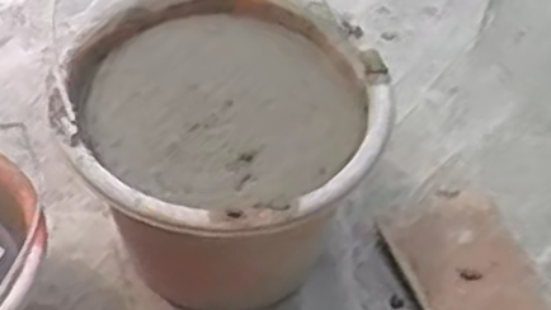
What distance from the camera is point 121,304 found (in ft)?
2.666

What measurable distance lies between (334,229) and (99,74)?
0.894ft

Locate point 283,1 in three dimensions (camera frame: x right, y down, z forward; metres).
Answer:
(0.006, -0.133, 0.819)

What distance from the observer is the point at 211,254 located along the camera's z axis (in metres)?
0.739

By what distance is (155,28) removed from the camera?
82.6 centimetres

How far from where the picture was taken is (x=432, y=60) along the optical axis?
3.649ft

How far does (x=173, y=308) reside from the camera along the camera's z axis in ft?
2.719

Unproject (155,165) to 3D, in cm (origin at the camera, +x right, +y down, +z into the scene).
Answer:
(-9.5, 0.8, 72.9)

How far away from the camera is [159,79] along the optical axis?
80.0cm

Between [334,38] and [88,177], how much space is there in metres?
0.247

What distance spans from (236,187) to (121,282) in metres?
0.185

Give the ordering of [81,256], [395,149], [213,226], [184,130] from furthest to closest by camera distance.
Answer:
[395,149]
[81,256]
[184,130]
[213,226]

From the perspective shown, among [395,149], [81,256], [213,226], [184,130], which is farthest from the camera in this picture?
[395,149]

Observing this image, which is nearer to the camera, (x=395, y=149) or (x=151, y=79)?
(x=151, y=79)

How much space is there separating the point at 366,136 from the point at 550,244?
0.829 feet

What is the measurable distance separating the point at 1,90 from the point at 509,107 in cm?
55.8

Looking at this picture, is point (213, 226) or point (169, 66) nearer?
point (213, 226)

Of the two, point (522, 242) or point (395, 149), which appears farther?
point (395, 149)

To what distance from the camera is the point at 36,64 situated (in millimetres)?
1029

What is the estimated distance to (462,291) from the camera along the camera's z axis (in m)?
0.849

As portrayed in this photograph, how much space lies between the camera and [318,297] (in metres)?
0.844

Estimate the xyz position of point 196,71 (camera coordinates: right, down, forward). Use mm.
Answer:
(-69, -72, 801)

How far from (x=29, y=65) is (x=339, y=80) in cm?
40.2
